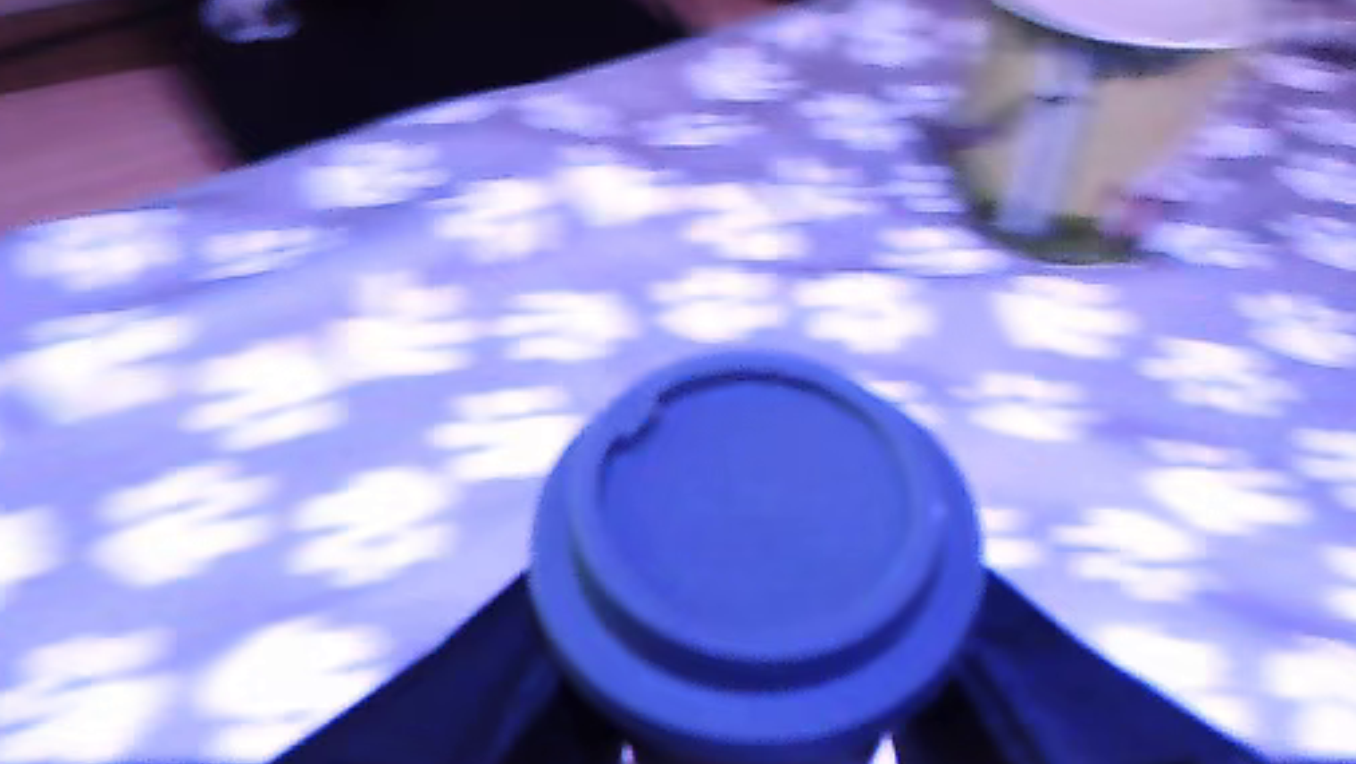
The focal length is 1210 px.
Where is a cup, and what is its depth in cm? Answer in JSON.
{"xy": [759, 572], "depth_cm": 9.3}
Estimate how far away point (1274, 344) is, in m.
0.349
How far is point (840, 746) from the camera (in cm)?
8.7
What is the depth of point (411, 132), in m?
0.374
